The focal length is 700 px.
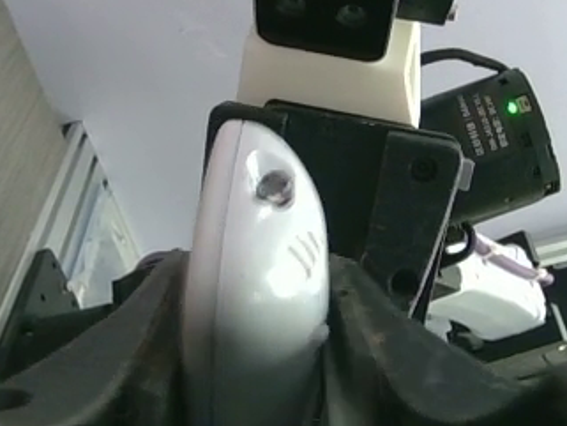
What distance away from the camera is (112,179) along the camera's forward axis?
0.76 m

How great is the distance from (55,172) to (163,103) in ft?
0.47

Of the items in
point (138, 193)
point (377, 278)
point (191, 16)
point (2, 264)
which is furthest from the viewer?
point (138, 193)

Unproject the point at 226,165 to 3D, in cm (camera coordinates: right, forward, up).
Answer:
(-0.9, 10.6, 0.7)

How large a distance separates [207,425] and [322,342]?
2.1 cm

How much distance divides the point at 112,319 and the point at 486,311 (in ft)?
1.29

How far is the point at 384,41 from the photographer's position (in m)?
0.20

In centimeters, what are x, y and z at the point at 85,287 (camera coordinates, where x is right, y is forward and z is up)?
(-17.7, 62.3, -6.6)

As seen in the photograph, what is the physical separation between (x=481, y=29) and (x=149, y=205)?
403mm

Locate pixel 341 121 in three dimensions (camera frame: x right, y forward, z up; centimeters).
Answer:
(1.7, 20.5, 2.7)

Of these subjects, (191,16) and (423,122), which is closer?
(423,122)

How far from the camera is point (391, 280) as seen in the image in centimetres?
19.4

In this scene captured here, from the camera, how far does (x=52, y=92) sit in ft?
2.26

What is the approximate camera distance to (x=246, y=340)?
0.09 meters

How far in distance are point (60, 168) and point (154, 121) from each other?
123 millimetres

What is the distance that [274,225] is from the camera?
0.10 m

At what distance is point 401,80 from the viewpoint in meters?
0.21

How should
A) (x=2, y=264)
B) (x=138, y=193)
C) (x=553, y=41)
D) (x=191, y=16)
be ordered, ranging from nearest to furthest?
(x=2, y=264) → (x=191, y=16) → (x=553, y=41) → (x=138, y=193)

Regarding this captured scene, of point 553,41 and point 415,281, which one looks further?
point 553,41

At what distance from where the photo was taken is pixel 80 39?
2.156ft

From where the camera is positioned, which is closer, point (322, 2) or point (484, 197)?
point (322, 2)

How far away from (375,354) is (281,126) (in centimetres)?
12.0

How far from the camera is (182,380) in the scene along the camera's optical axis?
9.9 cm
